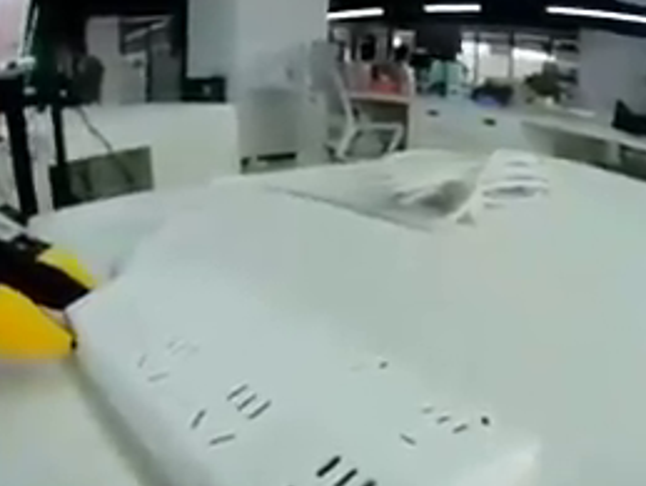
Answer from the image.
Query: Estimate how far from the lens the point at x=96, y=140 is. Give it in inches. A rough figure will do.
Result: It's about 72 inches away.
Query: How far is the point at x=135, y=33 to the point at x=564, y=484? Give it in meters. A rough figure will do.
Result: 5.47 meters
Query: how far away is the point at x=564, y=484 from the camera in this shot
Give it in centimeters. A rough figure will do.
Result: That's 15 centimeters.
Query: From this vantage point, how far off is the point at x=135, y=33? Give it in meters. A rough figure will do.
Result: I'd estimate 4.77 meters.
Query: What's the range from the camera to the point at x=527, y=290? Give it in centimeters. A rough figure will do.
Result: 33 centimeters from the camera.
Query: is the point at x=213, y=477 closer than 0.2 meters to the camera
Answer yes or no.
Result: yes
